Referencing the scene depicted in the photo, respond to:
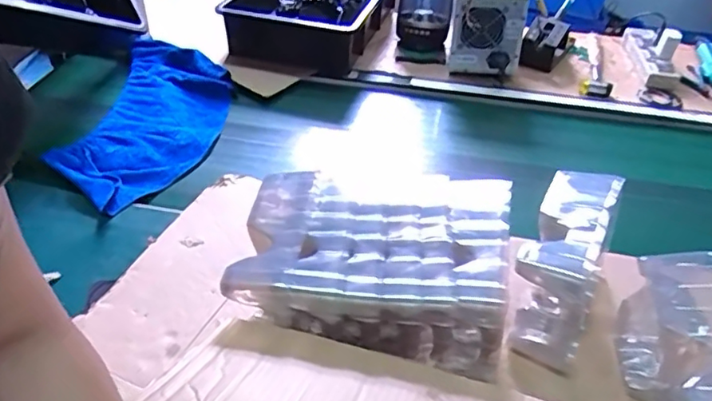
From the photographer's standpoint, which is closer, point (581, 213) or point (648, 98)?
point (581, 213)

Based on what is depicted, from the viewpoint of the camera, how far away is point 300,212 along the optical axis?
0.577 meters

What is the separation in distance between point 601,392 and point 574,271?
148 millimetres

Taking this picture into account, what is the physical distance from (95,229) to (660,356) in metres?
0.656

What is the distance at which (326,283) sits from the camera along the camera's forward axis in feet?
1.659

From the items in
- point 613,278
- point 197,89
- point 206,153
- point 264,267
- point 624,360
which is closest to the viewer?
point 264,267

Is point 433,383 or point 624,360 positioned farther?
point 624,360

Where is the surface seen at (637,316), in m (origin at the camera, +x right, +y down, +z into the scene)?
(0.285, 0.118, 0.579)

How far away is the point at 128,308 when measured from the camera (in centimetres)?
63.0

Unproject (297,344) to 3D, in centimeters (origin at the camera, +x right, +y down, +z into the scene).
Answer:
(-5.2, 12.8, 50.7)

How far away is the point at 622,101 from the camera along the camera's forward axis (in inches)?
37.50

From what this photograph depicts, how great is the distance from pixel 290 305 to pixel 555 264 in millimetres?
243

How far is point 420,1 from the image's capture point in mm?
1013

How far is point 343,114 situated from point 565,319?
0.492 metres

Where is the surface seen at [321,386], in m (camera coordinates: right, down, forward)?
(-0.028, 0.147, 0.453)

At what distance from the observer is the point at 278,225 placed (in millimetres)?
570

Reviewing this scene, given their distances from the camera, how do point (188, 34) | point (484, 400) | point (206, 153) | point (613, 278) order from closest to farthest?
point (484, 400), point (613, 278), point (206, 153), point (188, 34)

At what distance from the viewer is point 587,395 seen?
577mm

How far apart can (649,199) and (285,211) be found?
58.1 cm

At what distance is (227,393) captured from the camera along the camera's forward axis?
1.407 feet

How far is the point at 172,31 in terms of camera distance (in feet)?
4.662

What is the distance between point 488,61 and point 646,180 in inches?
12.39

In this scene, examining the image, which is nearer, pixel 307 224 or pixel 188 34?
pixel 307 224
